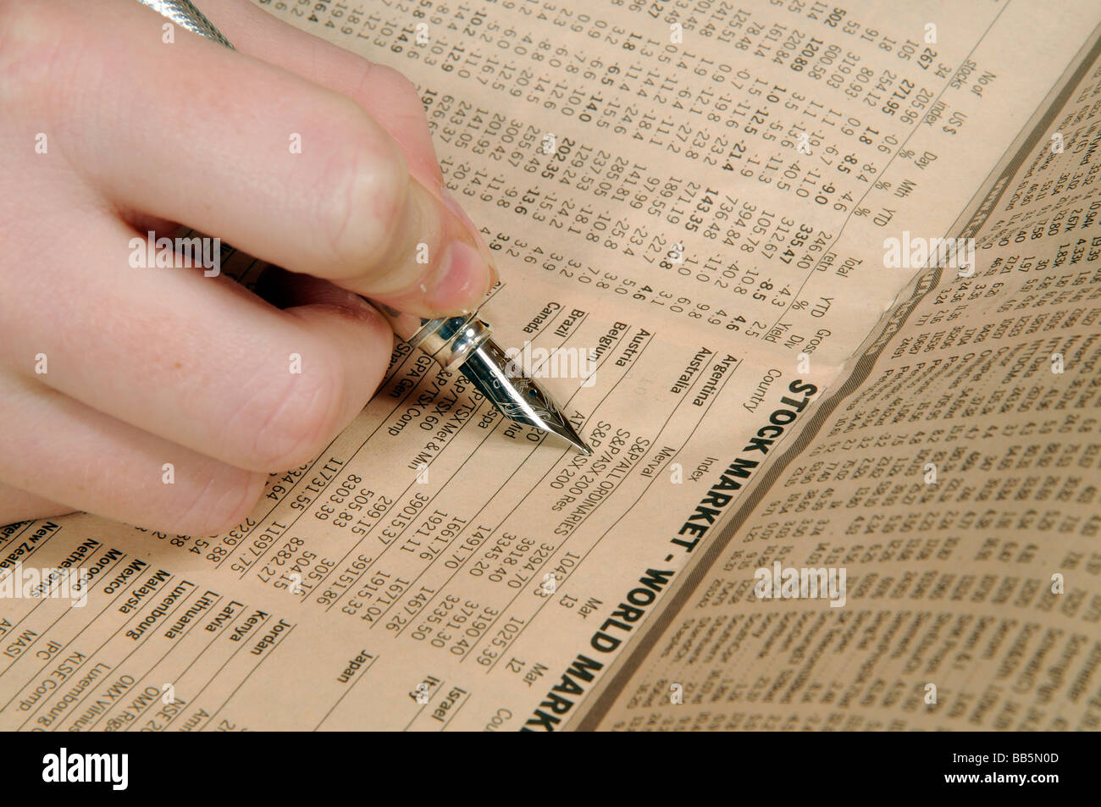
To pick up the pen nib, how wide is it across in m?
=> 0.006 m.
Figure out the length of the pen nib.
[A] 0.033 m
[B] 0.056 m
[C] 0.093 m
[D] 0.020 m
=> [D]
